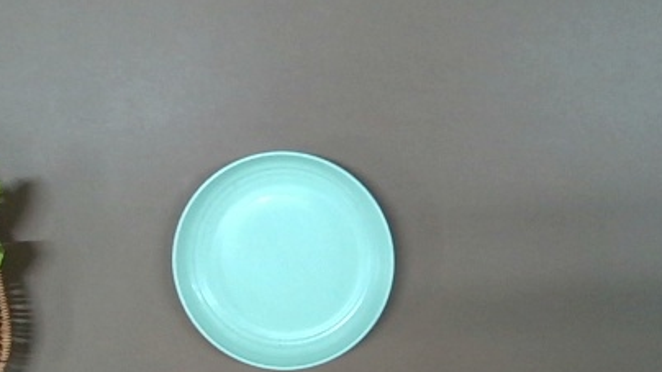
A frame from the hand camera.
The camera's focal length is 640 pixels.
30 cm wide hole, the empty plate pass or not Yes
